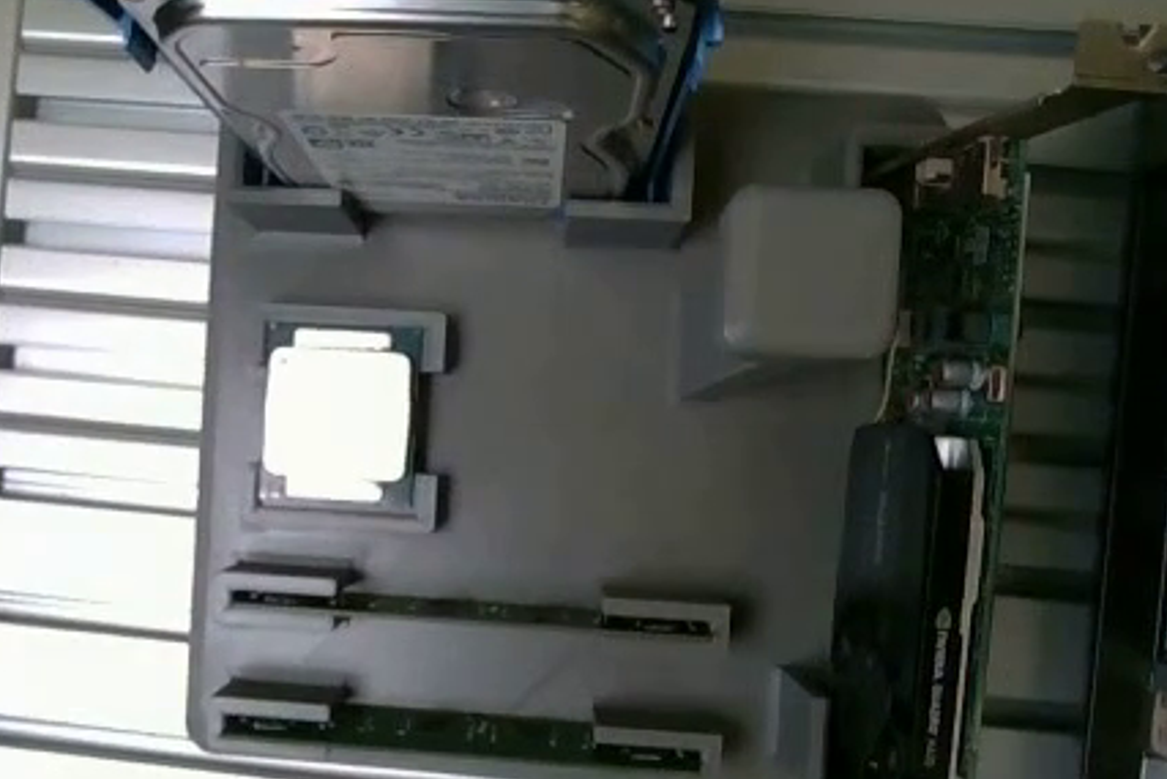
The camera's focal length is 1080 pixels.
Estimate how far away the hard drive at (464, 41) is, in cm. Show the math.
True span: about 10.9 cm
Endpoints: (119, 20), (700, 57)
Span in the image = sqrt((700 - 119)^2 + (57 - 20)^2) = 582 px
Distance from the camera = focal length * true span / span in the image = 1080 * 10.9 / 582 = 20.2 cm
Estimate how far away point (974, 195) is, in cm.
24.7
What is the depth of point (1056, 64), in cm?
31.4
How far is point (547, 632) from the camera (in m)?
0.321
